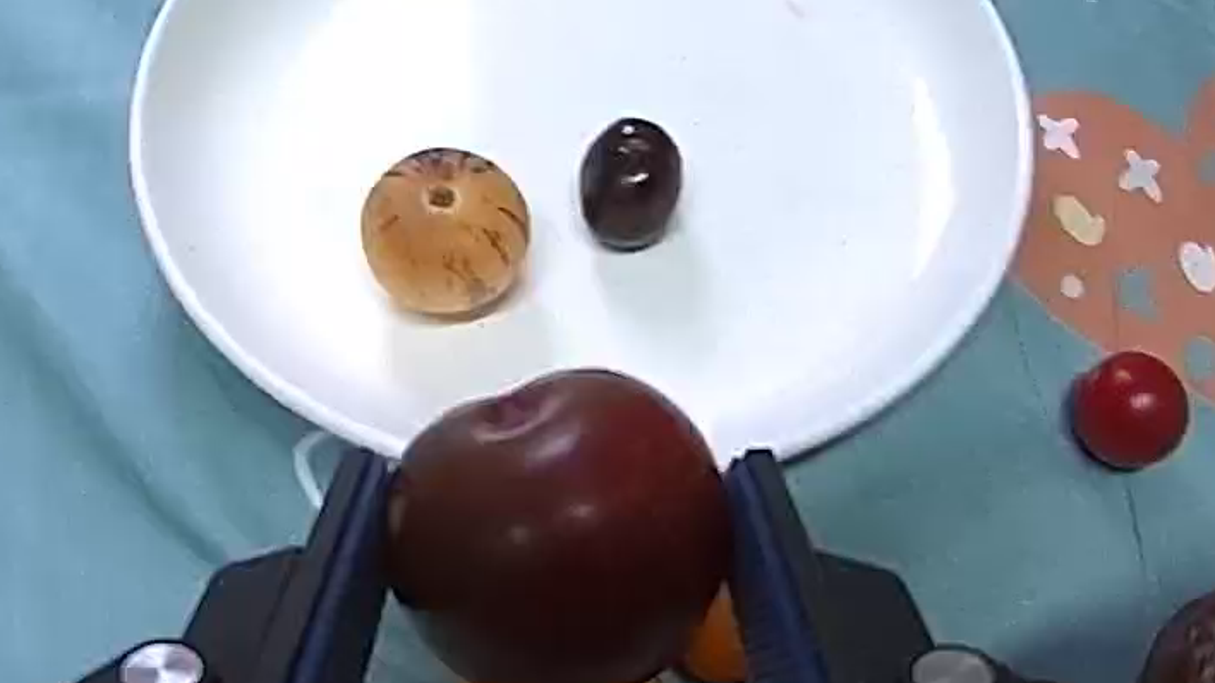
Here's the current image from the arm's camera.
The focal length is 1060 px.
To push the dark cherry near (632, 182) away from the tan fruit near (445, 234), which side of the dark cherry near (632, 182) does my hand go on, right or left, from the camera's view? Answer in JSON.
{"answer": "left"}
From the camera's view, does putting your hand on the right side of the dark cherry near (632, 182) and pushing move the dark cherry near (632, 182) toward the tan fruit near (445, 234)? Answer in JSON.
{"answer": "yes"}
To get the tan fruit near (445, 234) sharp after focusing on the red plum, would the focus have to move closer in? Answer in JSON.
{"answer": "no"}
